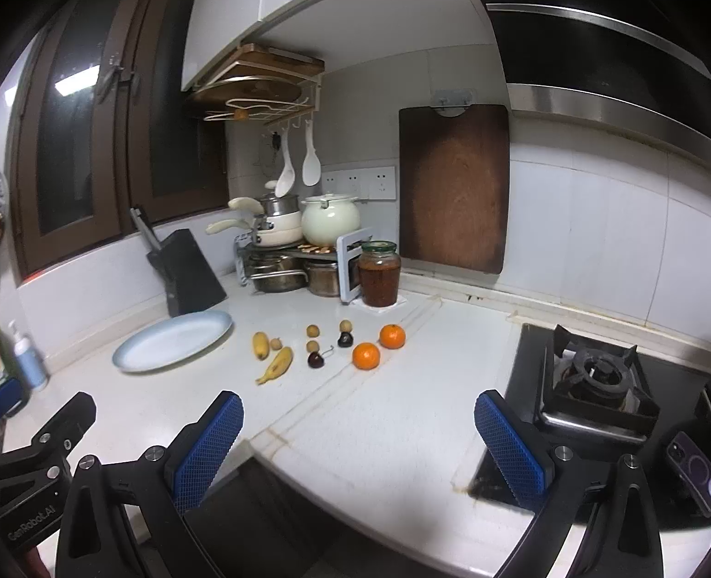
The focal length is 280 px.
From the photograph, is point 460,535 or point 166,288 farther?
point 166,288

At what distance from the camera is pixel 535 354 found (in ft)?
1.46

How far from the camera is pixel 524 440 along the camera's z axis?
67 mm

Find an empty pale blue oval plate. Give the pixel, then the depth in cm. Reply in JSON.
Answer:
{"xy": [174, 341], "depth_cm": 55.5}

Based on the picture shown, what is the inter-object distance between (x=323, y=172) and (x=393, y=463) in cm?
79.8

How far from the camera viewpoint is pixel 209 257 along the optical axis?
81.5 centimetres

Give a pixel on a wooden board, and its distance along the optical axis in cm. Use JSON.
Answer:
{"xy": [453, 189], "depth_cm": 59.8}

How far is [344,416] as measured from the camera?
360 millimetres

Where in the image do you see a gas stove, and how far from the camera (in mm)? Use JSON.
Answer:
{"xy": [593, 380], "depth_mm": 292}

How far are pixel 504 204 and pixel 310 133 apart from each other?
51.6cm

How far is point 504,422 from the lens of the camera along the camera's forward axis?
0.08 meters

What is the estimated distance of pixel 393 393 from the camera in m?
0.40

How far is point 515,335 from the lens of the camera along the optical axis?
525mm

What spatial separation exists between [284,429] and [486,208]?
0.58m

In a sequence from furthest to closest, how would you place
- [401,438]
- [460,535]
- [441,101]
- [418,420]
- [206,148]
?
1. [206,148]
2. [441,101]
3. [418,420]
4. [401,438]
5. [460,535]

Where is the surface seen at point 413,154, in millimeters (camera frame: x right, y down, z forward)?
(140, -331, 626)

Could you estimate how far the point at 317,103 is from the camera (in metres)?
0.65

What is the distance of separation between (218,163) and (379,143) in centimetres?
54.9

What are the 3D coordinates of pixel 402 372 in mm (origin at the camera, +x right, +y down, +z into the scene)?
(77, 136, 447)

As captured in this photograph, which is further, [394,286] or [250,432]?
[394,286]
